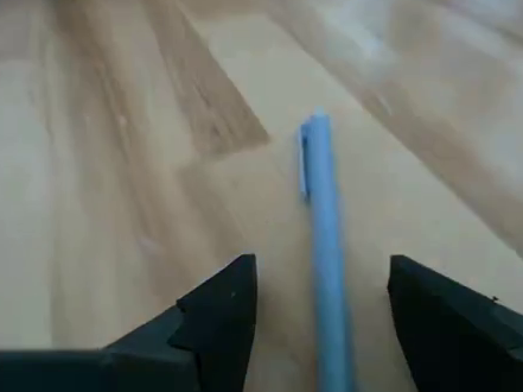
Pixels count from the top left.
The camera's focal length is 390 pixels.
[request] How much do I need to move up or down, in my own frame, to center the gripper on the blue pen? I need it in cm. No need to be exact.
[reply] down 1 cm
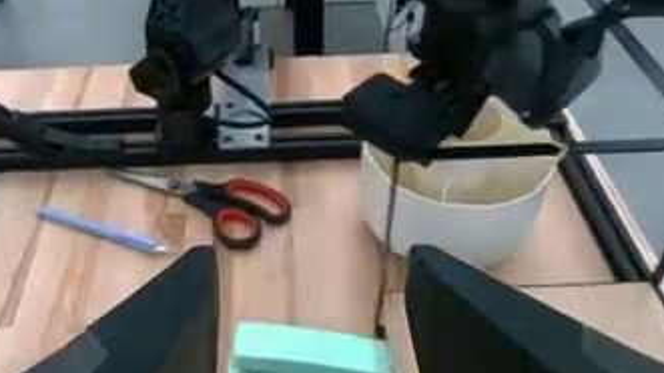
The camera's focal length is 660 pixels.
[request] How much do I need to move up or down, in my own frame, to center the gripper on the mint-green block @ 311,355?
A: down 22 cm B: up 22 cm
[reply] A
